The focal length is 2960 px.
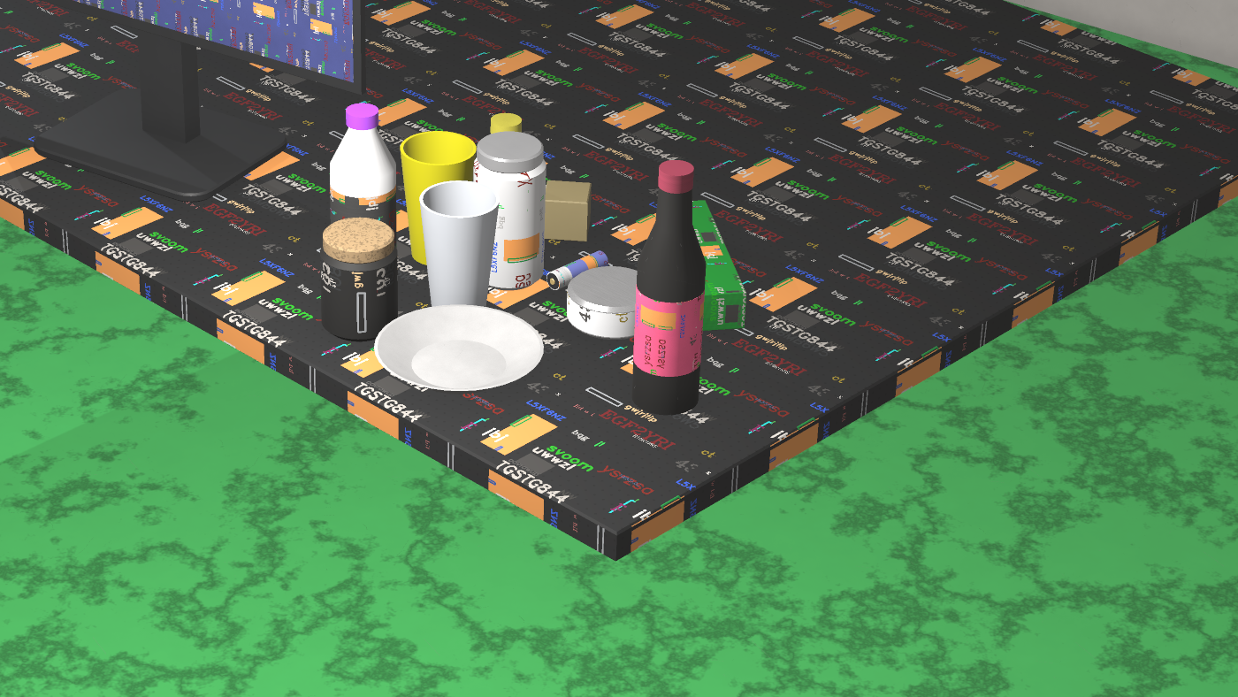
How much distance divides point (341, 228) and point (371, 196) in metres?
0.048

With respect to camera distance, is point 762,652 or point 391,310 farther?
point 762,652

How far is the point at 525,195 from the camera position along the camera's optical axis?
108.49 inches

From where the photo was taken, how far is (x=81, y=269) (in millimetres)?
4234

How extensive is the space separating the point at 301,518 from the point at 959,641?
2.737 feet

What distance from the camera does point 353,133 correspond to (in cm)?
271.5

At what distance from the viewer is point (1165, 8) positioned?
4.986 metres

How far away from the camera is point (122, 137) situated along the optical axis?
9.960 ft

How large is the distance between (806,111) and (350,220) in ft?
2.132

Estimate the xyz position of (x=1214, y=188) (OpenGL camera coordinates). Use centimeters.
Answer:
(61.3, 16.4, -304.6)

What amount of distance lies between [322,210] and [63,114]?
1.140 feet

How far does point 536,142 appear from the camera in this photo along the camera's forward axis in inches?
109.00

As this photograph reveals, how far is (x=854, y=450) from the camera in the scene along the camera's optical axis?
388.8cm

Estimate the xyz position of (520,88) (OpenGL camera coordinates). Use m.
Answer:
(-0.106, 0.280, -3.189)

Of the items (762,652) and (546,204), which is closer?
(546,204)

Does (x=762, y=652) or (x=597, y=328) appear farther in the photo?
(x=762, y=652)

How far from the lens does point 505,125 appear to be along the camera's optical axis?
283.9 centimetres
